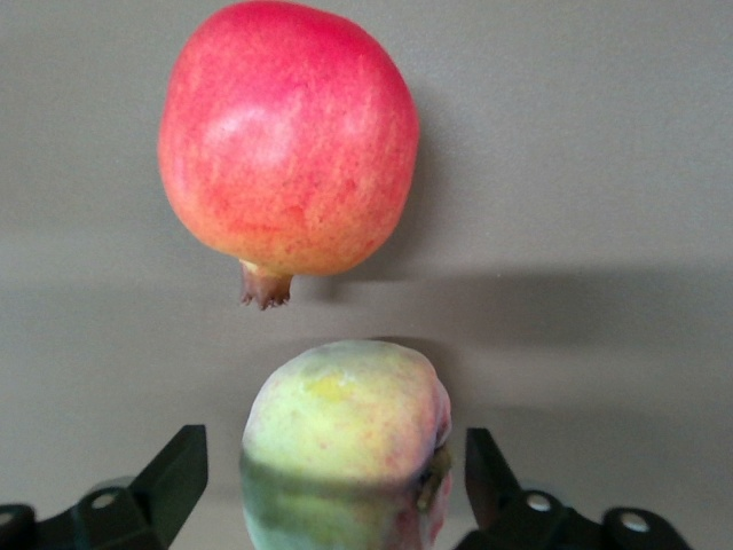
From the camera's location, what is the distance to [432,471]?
5.31 inches

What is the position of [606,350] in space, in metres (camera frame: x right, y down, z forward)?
(0.090, 0.028, 0.167)

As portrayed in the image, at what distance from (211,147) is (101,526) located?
0.090m

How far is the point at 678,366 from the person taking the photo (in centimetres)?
16.3

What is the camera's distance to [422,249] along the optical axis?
0.174 meters

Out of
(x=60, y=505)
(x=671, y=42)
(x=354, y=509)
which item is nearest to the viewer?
(x=354, y=509)

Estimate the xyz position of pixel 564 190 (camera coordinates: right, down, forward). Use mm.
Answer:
(72, -32, 163)

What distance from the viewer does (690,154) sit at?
154 mm

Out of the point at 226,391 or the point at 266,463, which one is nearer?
the point at 266,463

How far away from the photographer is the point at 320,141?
104 mm

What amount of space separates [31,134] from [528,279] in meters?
0.222

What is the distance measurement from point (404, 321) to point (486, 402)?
0.046 meters

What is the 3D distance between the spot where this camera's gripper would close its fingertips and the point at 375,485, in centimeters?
4.8

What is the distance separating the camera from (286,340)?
0.189m

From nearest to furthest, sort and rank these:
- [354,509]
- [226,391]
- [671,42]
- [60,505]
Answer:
1. [354,509]
2. [671,42]
3. [226,391]
4. [60,505]

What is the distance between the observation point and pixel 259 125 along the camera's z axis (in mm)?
103

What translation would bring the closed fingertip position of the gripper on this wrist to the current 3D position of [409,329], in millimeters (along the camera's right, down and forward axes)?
(27, -39, 16)

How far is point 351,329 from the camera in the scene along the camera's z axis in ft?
0.602

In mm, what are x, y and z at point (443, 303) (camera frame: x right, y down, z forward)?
(29, 10, 176)

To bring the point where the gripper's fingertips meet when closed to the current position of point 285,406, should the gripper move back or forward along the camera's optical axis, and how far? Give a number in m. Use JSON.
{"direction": "back", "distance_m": 0.036}

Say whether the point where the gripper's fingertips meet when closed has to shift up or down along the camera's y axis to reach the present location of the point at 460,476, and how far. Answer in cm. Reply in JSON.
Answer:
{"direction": "down", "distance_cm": 2.3}

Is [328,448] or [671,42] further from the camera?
[671,42]

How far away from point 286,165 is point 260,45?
1.14 inches

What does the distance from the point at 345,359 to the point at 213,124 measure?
76 millimetres

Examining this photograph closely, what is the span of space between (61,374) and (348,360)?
0.521ft

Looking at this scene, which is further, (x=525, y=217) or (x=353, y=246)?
(x=525, y=217)

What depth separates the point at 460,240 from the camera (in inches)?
6.76
